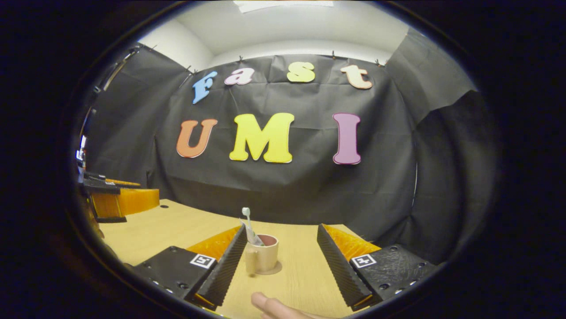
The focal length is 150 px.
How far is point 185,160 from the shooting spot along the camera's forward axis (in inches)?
30.43

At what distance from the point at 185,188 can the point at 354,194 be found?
97.8 cm

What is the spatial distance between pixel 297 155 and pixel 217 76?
111.1cm

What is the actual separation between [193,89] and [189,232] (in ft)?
4.33

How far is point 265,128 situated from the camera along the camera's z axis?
772mm

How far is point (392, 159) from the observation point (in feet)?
1.87

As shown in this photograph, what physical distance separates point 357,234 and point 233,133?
95.4 centimetres

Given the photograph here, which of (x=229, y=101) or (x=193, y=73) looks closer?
(x=229, y=101)

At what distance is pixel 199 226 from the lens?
47.8 cm

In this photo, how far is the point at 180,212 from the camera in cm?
56.6

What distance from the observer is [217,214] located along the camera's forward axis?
693 mm

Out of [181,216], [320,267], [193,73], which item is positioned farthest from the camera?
[193,73]

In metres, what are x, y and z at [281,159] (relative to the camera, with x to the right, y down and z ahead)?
(-0.012, -0.023, 0.718)

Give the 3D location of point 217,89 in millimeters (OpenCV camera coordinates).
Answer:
(-538, -681, 908)

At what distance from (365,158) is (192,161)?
1.00 meters

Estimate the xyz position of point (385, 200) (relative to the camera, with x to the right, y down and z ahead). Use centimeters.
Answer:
(51.7, 21.0, 55.2)

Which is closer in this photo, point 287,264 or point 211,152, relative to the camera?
point 287,264

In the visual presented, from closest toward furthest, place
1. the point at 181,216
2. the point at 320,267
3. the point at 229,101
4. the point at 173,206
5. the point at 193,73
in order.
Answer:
the point at 320,267 → the point at 181,216 → the point at 173,206 → the point at 229,101 → the point at 193,73

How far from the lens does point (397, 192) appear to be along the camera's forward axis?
530 millimetres

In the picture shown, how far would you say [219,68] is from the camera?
978 mm

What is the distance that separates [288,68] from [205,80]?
81.0cm

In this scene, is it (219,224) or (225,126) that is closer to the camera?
(219,224)

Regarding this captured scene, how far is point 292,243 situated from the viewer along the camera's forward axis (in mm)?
455
